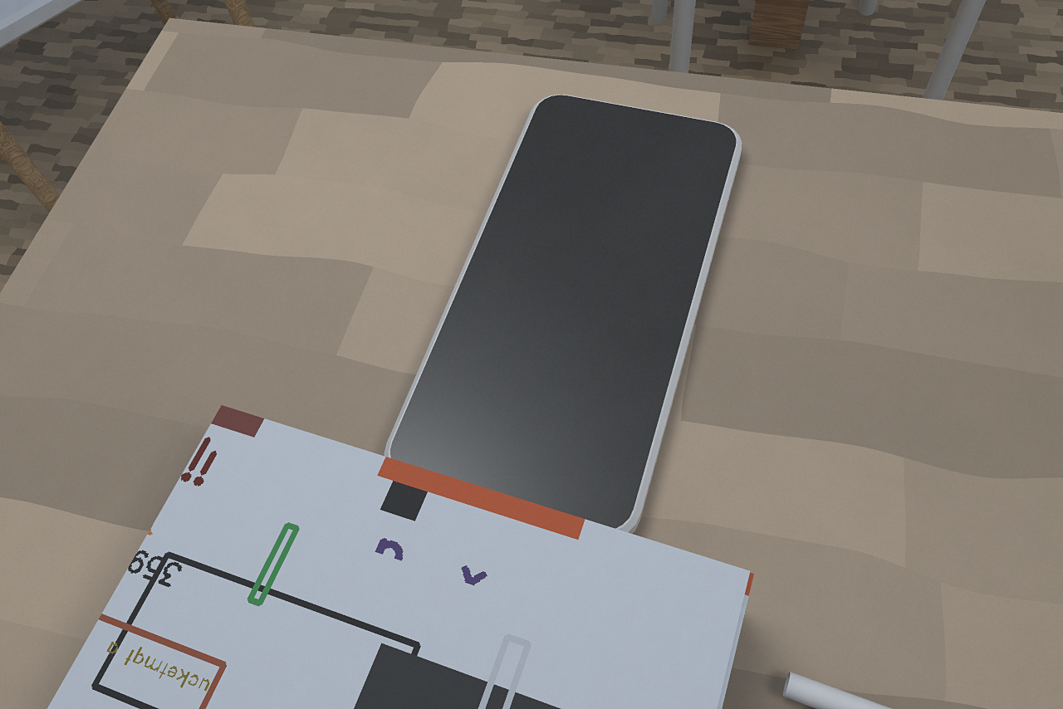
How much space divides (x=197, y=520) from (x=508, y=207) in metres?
0.132

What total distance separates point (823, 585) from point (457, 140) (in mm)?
184

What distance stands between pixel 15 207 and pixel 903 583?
170.2cm

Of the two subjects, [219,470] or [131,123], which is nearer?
[219,470]

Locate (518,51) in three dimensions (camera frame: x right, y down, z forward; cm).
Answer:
(-2.4, -56.6, 167.2)

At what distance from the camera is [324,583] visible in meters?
0.202

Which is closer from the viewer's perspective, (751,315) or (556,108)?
(751,315)

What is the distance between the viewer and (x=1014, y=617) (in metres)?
0.218

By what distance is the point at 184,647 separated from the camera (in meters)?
0.197

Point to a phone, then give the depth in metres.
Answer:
[575,310], 0.261 metres

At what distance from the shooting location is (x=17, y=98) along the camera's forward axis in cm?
170.6

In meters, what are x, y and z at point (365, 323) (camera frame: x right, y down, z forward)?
(-0.051, -0.009, 0.274)

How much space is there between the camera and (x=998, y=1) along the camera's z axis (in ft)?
5.401

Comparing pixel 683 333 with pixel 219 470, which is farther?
pixel 683 333

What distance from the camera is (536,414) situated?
245 mm

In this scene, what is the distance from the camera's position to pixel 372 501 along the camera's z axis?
21.1cm

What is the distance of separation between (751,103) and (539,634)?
0.656ft

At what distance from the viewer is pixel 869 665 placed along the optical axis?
21.5 cm
